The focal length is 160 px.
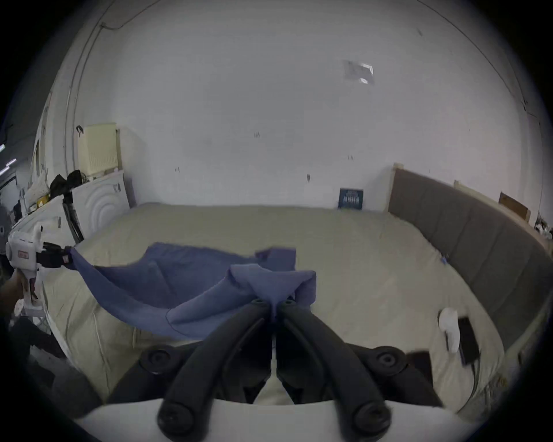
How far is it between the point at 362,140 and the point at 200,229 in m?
1.11

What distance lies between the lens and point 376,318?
30.6 centimetres

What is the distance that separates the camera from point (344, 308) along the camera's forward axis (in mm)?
351

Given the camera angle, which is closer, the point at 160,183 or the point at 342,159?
the point at 342,159

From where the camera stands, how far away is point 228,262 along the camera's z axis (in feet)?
1.66

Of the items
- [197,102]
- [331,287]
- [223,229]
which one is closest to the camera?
[331,287]

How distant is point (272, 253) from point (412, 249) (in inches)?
21.88

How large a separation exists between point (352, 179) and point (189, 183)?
117.8cm

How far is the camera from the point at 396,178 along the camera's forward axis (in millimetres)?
862

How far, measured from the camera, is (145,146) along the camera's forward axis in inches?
39.32

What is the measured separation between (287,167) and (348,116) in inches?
21.05

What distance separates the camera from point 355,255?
0.54 m

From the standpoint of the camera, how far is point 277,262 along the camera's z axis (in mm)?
478

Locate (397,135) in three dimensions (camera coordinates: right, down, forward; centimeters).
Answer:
(84.6, -60.2, 84.2)

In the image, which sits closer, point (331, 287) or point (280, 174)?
point (331, 287)

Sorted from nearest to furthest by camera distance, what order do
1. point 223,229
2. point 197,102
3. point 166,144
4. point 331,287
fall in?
point 331,287, point 223,229, point 197,102, point 166,144

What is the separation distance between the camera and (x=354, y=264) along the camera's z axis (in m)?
0.50

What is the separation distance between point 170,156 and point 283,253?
45.53 inches

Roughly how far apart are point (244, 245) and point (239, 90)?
97.1 centimetres

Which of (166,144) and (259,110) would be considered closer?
(259,110)

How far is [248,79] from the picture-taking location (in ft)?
2.58

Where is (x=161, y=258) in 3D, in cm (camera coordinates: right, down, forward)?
(-41.8, 13.4, 49.1)

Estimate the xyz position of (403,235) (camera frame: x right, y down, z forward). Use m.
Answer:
(0.586, 0.066, 0.608)
